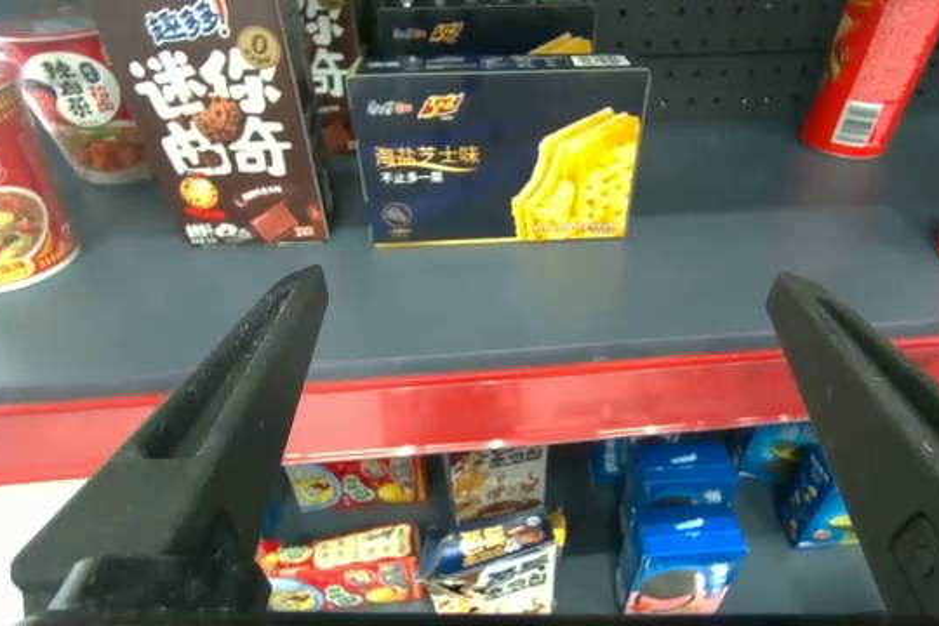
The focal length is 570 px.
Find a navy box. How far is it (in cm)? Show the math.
Pixel: (505, 157)
Opposite edges: (357, 155), (640, 145)
Apparent size = sqrt((640 - 357)^2 + (155 - 145)^2) = 283 px
Real size: about 14.9 cm
Distance = focal length * real size / apparent size = 570 * 14.9 / 283 = 30.0 cm
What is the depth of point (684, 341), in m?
0.278
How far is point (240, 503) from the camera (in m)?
0.084
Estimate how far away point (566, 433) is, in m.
0.270
